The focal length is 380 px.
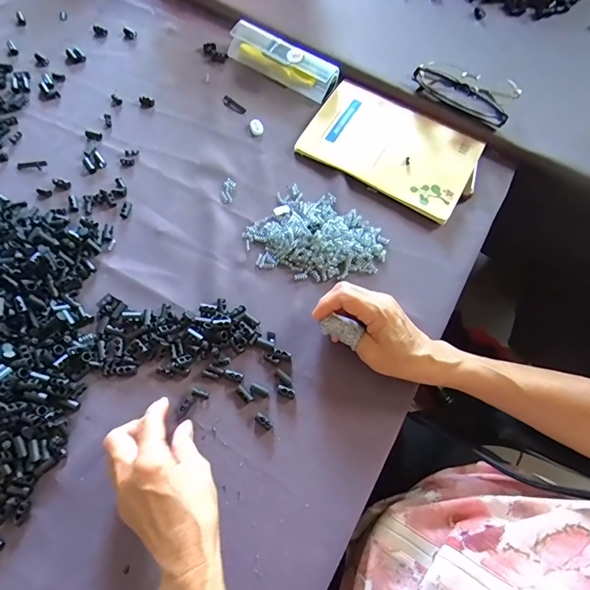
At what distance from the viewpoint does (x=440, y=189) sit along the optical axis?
469 mm

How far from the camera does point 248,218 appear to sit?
1.482 feet

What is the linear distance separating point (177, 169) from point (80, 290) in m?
0.184

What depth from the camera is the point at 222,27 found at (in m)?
0.554

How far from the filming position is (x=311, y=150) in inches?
18.98

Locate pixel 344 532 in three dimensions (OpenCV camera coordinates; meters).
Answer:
(0.044, 0.213, 0.344)

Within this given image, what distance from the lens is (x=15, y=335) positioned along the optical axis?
0.365 m

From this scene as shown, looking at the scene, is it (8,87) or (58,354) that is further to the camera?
(8,87)

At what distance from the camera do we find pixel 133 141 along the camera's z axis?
1.587 ft

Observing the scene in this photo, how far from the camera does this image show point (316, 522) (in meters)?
0.341

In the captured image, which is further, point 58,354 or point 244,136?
point 244,136

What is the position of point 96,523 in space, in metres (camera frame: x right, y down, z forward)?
(-0.170, 0.196, 0.328)

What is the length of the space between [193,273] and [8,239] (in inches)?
7.33

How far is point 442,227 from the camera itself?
0.464 meters

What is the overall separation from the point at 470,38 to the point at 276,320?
1.915ft

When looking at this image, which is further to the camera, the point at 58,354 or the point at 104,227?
the point at 104,227

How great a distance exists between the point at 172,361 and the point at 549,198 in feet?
1.706

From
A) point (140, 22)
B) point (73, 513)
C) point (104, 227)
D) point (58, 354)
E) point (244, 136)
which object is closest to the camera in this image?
point (73, 513)

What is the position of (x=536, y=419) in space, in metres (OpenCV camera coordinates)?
(0.229, 0.118, 0.365)

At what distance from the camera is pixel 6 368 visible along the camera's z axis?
34.4 centimetres

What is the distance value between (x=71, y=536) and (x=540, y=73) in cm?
86.2

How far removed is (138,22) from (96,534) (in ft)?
2.144

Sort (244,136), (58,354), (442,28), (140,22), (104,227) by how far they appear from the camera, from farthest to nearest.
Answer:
(442,28) > (140,22) > (244,136) > (104,227) > (58,354)
